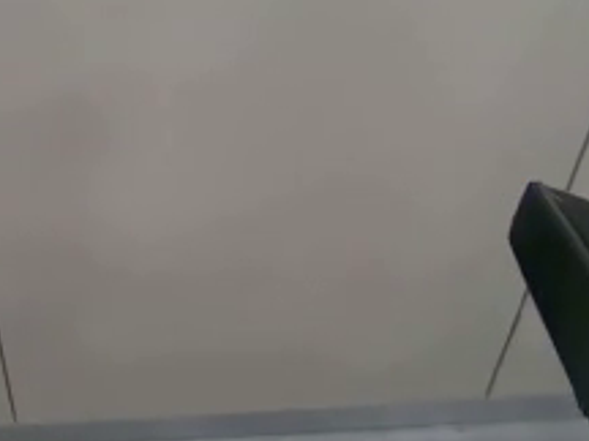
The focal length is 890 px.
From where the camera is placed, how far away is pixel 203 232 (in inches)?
24.11

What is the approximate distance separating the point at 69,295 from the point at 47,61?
7.83 inches

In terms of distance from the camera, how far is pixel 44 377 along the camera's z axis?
69.0 cm

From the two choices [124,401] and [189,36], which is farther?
[124,401]

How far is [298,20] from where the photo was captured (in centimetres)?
51.4

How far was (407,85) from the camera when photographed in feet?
1.84

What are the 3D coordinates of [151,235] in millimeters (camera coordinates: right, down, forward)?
(-99, 10, 602)

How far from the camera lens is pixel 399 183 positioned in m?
0.62

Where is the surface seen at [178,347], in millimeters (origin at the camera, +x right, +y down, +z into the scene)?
(-92, 99, 690)

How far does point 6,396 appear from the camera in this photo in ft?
2.29

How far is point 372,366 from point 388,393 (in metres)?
0.04

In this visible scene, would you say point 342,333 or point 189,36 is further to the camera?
point 342,333

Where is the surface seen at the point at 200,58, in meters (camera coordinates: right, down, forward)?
(-0.056, -0.094, 0.516)

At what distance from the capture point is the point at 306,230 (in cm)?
63.1

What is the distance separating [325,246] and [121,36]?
22.7 cm

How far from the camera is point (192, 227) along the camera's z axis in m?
0.61

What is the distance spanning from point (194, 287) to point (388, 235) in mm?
142

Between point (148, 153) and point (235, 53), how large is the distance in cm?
8.7

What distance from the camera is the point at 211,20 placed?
1.643ft

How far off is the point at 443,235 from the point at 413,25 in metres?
0.18
